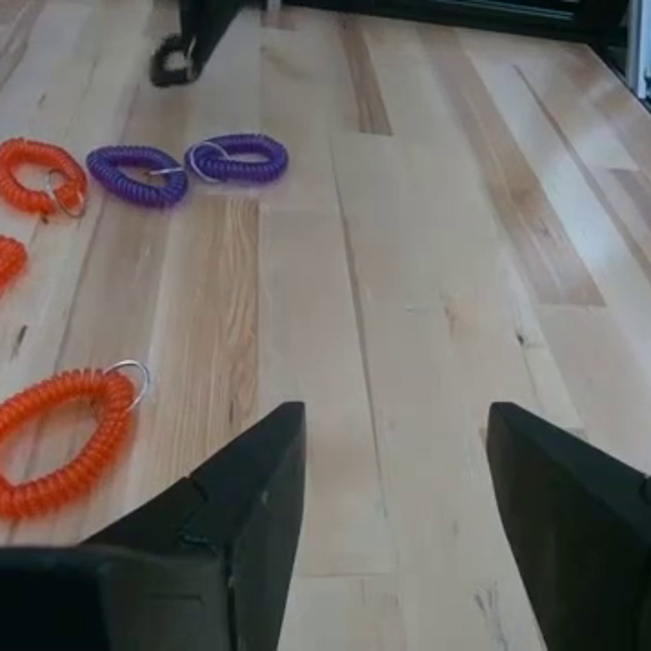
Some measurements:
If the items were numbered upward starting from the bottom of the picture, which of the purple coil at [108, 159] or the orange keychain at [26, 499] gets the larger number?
The purple coil.
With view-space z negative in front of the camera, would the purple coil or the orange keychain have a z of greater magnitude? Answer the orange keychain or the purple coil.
The purple coil.
